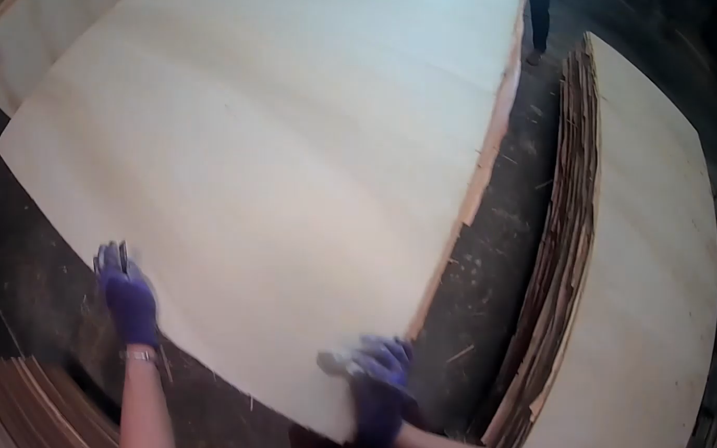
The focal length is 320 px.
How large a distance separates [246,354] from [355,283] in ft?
0.568

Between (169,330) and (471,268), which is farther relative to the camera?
(471,268)

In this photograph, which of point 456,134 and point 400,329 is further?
point 456,134

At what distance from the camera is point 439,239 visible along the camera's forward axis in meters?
0.457

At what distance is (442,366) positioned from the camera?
133.6 cm

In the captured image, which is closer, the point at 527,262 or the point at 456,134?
the point at 456,134

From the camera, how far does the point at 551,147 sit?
1.662m

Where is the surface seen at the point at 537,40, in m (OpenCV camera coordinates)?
(1.418, -1.419, 1.906)

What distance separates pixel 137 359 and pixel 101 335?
140.6 centimetres

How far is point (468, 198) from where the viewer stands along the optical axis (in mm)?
488

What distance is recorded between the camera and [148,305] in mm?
372

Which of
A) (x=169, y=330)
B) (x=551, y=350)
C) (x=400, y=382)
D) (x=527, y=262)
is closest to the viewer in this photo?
(x=400, y=382)

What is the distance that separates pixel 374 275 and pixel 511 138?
5.539 feet

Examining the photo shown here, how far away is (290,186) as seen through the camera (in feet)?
1.491

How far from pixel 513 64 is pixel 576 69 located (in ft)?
4.826

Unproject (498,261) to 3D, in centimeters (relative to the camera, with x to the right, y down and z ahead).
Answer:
(65.9, 16.9, 140.3)

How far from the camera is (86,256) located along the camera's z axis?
1.302ft

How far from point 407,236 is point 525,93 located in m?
1.986

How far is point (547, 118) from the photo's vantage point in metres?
1.745

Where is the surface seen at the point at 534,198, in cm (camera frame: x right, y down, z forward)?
(94.8, -14.5, 153.8)

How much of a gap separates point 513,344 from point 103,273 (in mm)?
1300

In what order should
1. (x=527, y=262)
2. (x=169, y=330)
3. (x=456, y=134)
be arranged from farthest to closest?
(x=527, y=262), (x=456, y=134), (x=169, y=330)

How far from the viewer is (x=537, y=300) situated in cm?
109.7
